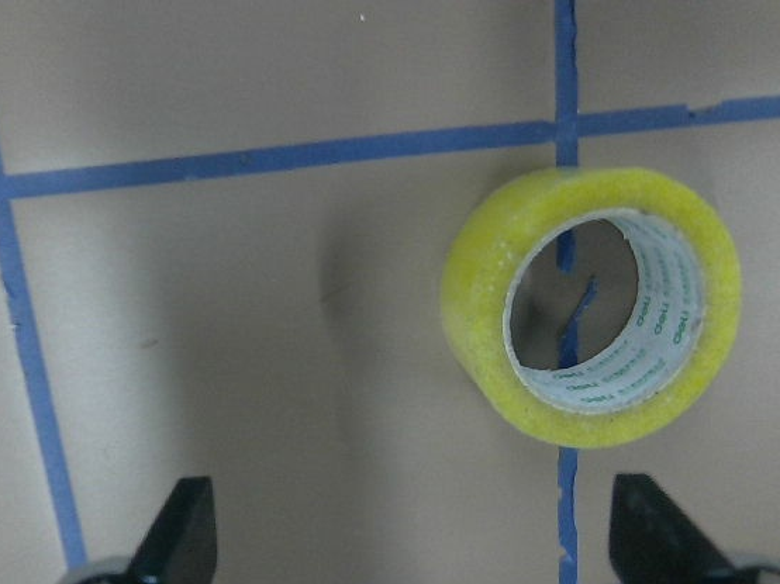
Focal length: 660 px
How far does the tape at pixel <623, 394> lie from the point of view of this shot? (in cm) Close to 27 centimeters.
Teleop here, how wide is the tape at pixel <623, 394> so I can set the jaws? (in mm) My estimate is 116 millimeters.
